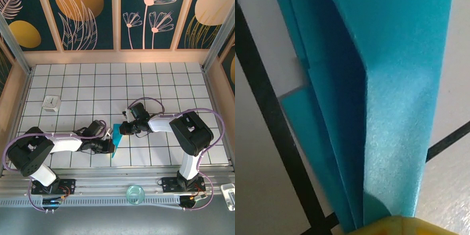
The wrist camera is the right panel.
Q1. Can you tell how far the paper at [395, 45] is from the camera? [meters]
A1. Around 0.070 m.

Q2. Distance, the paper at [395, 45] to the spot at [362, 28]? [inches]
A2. Around 0.4 in.

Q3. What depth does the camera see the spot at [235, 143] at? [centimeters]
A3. Around 6.5 cm.

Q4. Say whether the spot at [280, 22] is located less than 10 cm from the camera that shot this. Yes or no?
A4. Yes.

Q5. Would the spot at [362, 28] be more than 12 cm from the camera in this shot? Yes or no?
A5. No.

